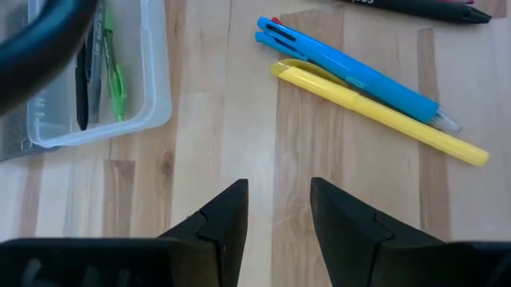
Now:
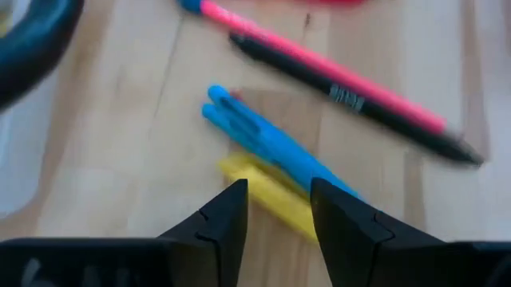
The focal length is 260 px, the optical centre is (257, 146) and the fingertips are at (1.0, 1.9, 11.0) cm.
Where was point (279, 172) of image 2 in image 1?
[315, 67]
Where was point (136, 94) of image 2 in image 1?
[213, 38]
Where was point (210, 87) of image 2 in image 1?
[258, 19]
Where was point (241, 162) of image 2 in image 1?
[284, 65]
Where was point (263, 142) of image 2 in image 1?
[299, 48]
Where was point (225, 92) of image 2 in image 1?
[268, 20]
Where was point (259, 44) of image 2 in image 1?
out of view
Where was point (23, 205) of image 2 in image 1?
[166, 121]
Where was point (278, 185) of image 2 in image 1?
[315, 77]
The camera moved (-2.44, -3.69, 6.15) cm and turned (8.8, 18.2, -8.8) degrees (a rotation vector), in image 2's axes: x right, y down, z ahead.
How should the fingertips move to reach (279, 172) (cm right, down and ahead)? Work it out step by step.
Same point in image 1: (315, 67)
Lens distortion: small
Without the rotation = (315, 67) rotated by (-8.8, -18.2, 8.8) degrees = (239, 113)
Shift in y = 113 - 172 = -59 px
Pixels from centre = 113 - 146 = -33 px
Depth = (focal length · move down - pixels from centre · move ahead) / shift = (260 · (-3.69) - (-33) · 6.15) / (-59) = (-959.4 - (-202.95)) / (-59) = -756.45 / (-59) = 12.8 cm
Right of the camera = (x - centre x) · depth / focal length = (279 - 257) · 12.8 / 260 = 1.1 cm
Down from the camera = (y - centre y) · depth / focal length = (172 - 146) · 12.8 / 260 = 1.3 cm
Offset = (right, down, depth) - fingertips = (1.1, 1.3, 12.8) - (1.0, 1.9, 11.0) = (0.1, -0.6, 1.8) cm
Is that point where the fingertips would close? no
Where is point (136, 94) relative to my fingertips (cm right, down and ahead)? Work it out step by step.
Same point in image 1: (213, 38)
Lens distortion: small
Without the rotation = (213, 38) rotated by (-8.8, -18.2, 8.8) degrees = (141, 62)
Shift in y = 62 - 94 = -32 px
Pixels from centre = 62 - 146 = -84 px
Depth = (focal length · move down - pixels from centre · move ahead) / shift = (260 · (-3.69) - (-84) · 6.15) / (-32) = (-959.4 - (-516.6)) / (-32) = -442.8 / (-32) = 13.8 cm
Right of the camera = (x - centre x) · depth / focal length = (136 - 257) · 13.8 / 260 = -6.4 cm
Down from the camera = (y - centre y) · depth / focal length = (94 - 146) · 13.8 / 260 = -2.8 cm
Offset = (right, down, depth) - fingertips = (-6.4, -2.8, 13.8) - (1.0, 1.9, 11.0) = (-7.4, -4.7, 2.8) cm
Is that point where the fingertips would close? no
